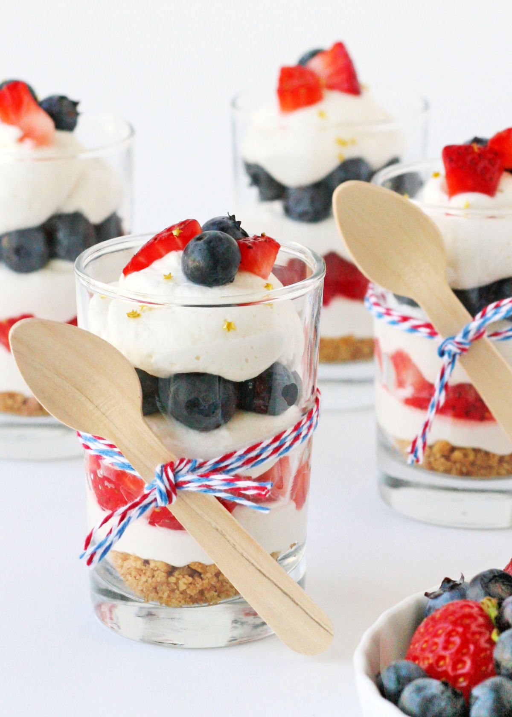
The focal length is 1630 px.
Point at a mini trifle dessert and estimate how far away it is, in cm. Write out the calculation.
Location: (202, 412)
Edges: (187, 645), (216, 219)
Size in the image = sqrt((216 - 187)**2 + (645 - 219)**2) = 427 px
Actual size ~ 9.6 cm
Distance = focal length * actual size / size in the image = 1630 * 9.6 / 427 = 36.6 cm
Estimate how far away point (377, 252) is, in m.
0.414
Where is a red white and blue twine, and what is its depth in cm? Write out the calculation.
Location: (192, 479)
Edges: (85, 542), (317, 424)
Size in the image = sqrt((317 - 85)**2 + (542 - 424)**2) = 260 px
Actual size ~ 5.7 cm
Distance = focal length * actual size / size in the image = 1630 * 5.7 / 260 = 35.7 cm
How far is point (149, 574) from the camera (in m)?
0.370
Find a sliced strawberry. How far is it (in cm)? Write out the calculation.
Location: (164, 244)
Edges: (123, 271), (198, 222)
Size in the image = sqrt((198 - 123)**2 + (271 - 222)**2) = 90 px
Actual size ~ 2.0 cm
Distance = focal length * actual size / size in the image = 1630 * 2.0 / 90 = 36.2 cm
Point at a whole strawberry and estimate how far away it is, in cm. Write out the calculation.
Location: (455, 645)
Edges: (453, 602), (466, 701)
Size in the image = sqrt((466 - 453)**2 + (701 - 602)**2) = 100 px
Actual size ~ 2.0 cm
Distance = focal length * actual size / size in the image = 1630 * 2.0 / 100 = 32.6 cm
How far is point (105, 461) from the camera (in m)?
0.366
